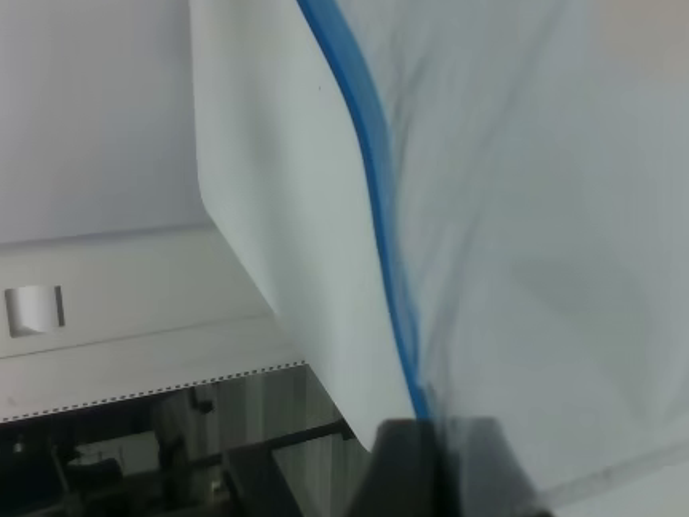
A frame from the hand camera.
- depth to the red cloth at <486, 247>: No red cloth in view.
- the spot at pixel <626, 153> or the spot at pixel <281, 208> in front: The spot at pixel <626, 153>.
